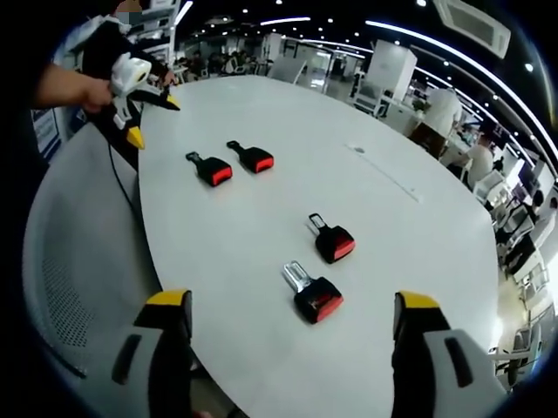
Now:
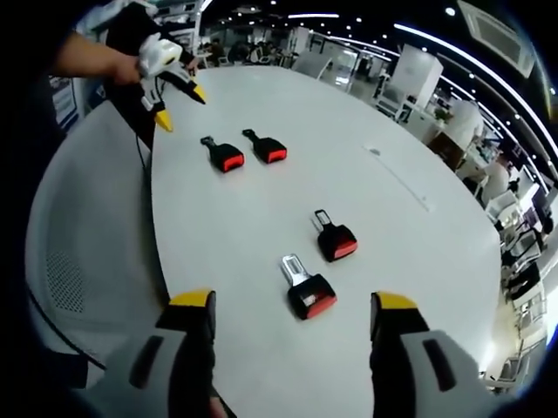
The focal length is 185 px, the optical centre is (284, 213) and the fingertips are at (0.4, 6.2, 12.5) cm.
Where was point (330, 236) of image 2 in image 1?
[328, 238]
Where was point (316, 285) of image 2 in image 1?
[321, 288]
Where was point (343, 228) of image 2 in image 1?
[339, 229]
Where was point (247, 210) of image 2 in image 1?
[241, 221]
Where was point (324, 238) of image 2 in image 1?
[322, 241]
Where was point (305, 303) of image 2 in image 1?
[313, 307]
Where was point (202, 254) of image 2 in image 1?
[200, 270]
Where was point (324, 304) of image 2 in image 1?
[332, 306]
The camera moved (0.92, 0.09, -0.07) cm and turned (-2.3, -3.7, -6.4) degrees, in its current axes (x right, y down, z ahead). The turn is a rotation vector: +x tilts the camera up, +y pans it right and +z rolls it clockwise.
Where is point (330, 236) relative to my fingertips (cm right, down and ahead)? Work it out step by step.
In image 1: (328, 238)
Lens distortion: small
Without the rotation = (328, 238) rotated by (2.3, 3.7, 6.4) degrees = (338, 236)
Disparity in x = 338 − 330 = 8 px, too small to triangulate
Estimated depth ≈ 25.5 cm
Right of the camera ≈ 6.5 cm
Down from the camera ≈ 3.2 cm
From the fingertips = (right, down, depth) − fingertips = (6.5, 3.2, 25.5) − (0.4, 6.2, 12.5) = (6.1, -3.0, 13.0) cm
Is that point where the fingertips would close? no
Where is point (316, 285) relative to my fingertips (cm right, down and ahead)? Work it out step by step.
In image 1: (321, 288)
Lens distortion: small
Without the rotation = (321, 288) rotated by (2.3, 3.7, 6.4) degrees = (325, 285)
Disparity in x = 325 − 316 = 9 px, too small to triangulate
Estimated depth ≈ 20.8 cm
Right of the camera ≈ 3.9 cm
Down from the camera ≈ 8.6 cm
From the fingertips = (right, down, depth) − fingertips = (3.9, 8.6, 20.8) − (0.4, 6.2, 12.5) = (3.5, 2.4, 8.3) cm
Is that point where the fingertips would close? no
